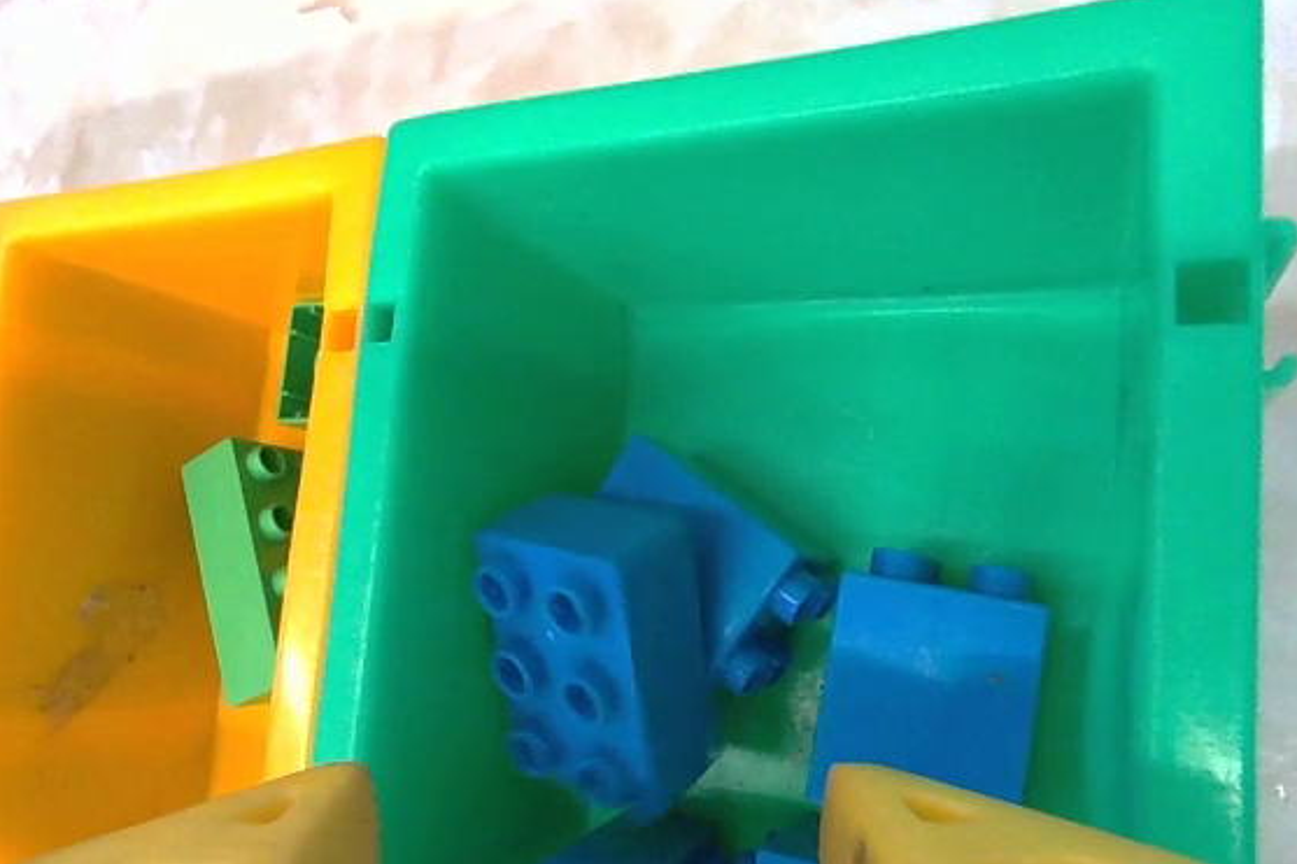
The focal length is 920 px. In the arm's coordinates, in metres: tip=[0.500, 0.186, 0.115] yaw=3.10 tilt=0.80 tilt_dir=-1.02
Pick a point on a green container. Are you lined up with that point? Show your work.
Green container: at (927, 285)
Where the gripper would land, going straight down: (802, 743)
Gap right in the image ≈ 0.022 m
Gap up in the image ≈ 0.083 m
Image right, in the arm's axes = (cos(yaw), sin(yaw)) = (cos(3.10), sin(3.10)) = (-0.999, 0.042)
Image up, in the arm's axes = (-sin(yaw), cos(yaw)) = (-0.042, -0.999)
Move = gap right * image right + gap up * image up = 0.022 * (-0.999, 0.042) + 0.083 * (-0.042, -0.999) = (-0.025, -0.082) m
New position = tip + move = (0.500, 0.186) + (-0.025, -0.082) = (0.475, 0.104) m
Distance to move = sqrt((-0.025)^2 + (-0.082)^2) = 0.086 m
Lined up (within 0.02 m)? 0.086 >= 0.02, so no
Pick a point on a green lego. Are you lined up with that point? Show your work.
Green lego: at (238, 483)
Where the gripper would land, going straight down: (802, 743)
Gap right in the image ≈ -0.136 m
Gap up in the image ≈ 0.054 m
Image right, in the arm's axes = (cos(yaw), sin(yaw)) = (cos(3.10), sin(3.10)) = (-0.999, 0.042)
Image up, in the arm's axes = (-sin(yaw), cos(yaw)) = (-0.042, -0.999)
Move = gap right * image right + gap up * image up = -0.136 * (-0.999, 0.042) + 0.054 * (-0.042, -0.999) = (0.134, -0.060) m
New position = tip + move = (0.500, 0.186) + (0.134, -0.060) = (0.634, 0.126) m
Distance to move = sqrt(0.134^2 + (-0.060)^2) = 0.147 m
Lined up (within 0.02 m)? 0.147 >= 0.02, so no
